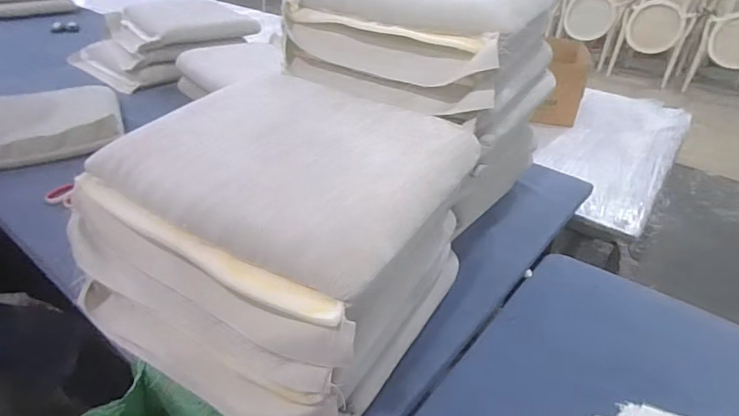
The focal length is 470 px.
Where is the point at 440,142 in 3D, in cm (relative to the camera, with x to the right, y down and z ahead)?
(9.5, -8.8, 63.1)

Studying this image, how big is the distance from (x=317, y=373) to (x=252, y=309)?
103 mm

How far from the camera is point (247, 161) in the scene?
58.6 cm

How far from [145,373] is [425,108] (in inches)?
23.02

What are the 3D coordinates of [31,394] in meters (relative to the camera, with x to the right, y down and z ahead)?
(-0.971, 0.534, 1.343)

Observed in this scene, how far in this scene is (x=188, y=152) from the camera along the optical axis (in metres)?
0.600

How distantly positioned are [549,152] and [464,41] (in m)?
1.120

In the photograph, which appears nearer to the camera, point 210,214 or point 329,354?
point 329,354

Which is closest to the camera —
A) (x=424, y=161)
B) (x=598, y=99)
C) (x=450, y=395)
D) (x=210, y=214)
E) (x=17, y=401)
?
(x=210, y=214)

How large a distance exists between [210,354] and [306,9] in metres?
0.609

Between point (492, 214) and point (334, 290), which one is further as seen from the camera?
point (492, 214)

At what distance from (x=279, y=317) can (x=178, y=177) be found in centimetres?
21.5

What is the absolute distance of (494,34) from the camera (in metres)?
0.694

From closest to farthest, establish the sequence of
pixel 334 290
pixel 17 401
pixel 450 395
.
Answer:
pixel 334 290, pixel 450 395, pixel 17 401

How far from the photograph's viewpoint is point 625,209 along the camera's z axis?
4.561 feet

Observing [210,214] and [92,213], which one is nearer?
[210,214]

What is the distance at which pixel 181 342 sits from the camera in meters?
0.627

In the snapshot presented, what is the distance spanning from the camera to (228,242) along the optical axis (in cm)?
51.6

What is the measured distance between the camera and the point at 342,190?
548 mm

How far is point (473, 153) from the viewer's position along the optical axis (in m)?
0.669

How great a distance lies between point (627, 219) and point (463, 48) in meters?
0.928

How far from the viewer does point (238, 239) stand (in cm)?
51.2

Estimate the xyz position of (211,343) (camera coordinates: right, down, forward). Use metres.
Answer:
(-0.201, 0.172, 0.593)
